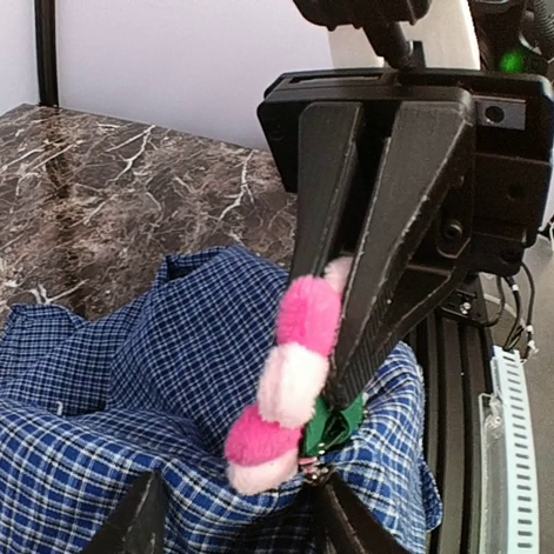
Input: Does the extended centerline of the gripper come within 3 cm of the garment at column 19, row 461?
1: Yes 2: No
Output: 2
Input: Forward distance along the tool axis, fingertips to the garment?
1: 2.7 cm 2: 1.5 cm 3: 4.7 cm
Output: 2
